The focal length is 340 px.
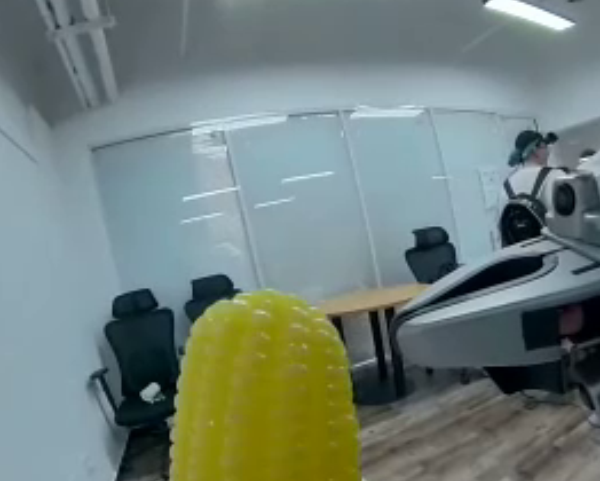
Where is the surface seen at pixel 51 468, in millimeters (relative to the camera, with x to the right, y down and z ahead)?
(-998, 870, 964)

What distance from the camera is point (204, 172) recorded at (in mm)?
2815

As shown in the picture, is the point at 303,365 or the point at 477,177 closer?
the point at 303,365

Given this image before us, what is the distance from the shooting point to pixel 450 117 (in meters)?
3.857

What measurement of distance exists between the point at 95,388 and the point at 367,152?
120.83 inches

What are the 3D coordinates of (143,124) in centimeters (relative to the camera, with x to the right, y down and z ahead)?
(-122.5, -98.0, 266.3)

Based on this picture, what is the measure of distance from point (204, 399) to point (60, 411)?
1761 millimetres

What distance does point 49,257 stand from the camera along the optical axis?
1.729m

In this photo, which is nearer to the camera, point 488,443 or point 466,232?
point 488,443

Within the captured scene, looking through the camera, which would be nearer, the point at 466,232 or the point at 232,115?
the point at 232,115

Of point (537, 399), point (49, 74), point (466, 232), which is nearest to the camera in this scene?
point (537, 399)

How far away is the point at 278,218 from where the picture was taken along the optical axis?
9.824ft

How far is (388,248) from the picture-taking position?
3351mm

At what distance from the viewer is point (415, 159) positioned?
11.816ft

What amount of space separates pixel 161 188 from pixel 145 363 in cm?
137.3

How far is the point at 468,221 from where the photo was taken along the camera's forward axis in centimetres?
377.2

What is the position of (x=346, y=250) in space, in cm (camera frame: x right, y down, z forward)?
(42.7, 8.8, 319.1)

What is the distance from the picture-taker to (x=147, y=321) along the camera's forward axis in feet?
7.665

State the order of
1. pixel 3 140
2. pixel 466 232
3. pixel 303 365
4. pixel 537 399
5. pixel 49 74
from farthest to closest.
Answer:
pixel 466 232 → pixel 49 74 → pixel 537 399 → pixel 3 140 → pixel 303 365

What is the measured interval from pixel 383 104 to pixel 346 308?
2.240 metres

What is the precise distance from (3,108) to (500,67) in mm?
5237

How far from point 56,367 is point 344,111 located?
3144 millimetres

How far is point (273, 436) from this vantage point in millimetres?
80
